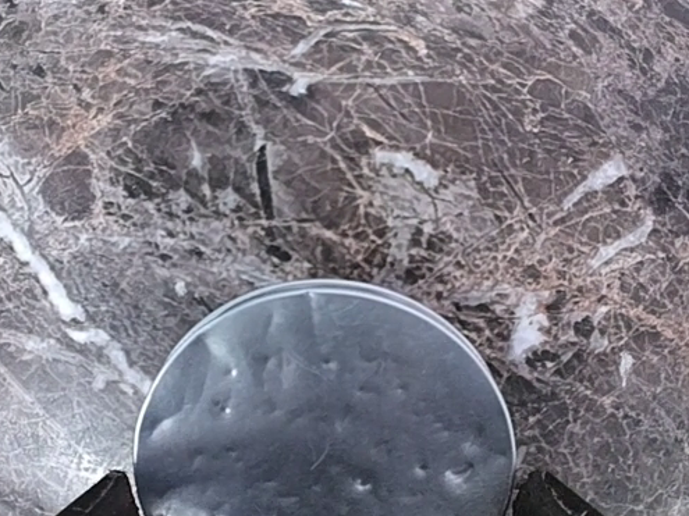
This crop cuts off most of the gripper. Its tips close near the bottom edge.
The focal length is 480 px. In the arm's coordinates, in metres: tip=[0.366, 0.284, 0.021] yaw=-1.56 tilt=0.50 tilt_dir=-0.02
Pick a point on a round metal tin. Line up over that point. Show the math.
Round metal tin: at (325, 441)
Going straight down, the gripper lands at: (326, 504)
Gap right in the image ≈ 0.000 m
Gap up in the image ≈ 0.017 m
Image right, in the arm's axes = (cos(yaw), sin(yaw)) = (cos(-1.56), sin(-1.56)) = (0.011, -1.000)
Image up, in the arm's axes = (-sin(yaw), cos(yaw)) = (1.000, 0.011)
Move = gap right * image right + gap up * image up = 0.000 * (0.011, -1.000) + 0.017 * (1.000, 0.011) = (0.017, 0.000) m
Goal = tip + move = (0.366, 0.284) + (0.017, 0.000) = (0.383, 0.284) m
Distance to move = sqrt(0.017^2 + 0.000^2) = 0.017 m
Lined up to begin with (within 0.02 m)? 0.017 < 0.02, so yes
